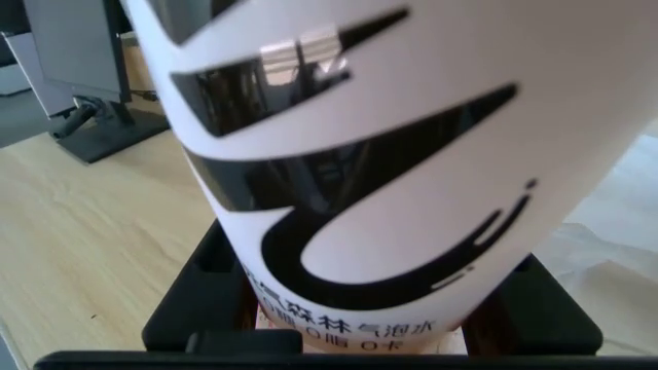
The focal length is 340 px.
- Along the optical axis, what's the offset from the surface at 279,178 to the surface at 95,317 in centimetres? Round it.
- 24 centimetres
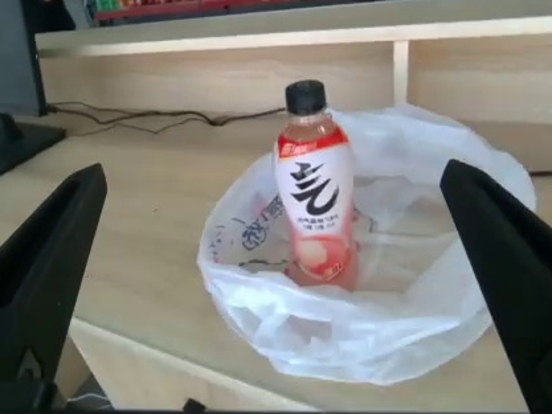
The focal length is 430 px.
- Along the optical axis, what's the offset from the surface at 368,151 to the surface at 150,80 in centimetres? Round it.
- 33 centimetres
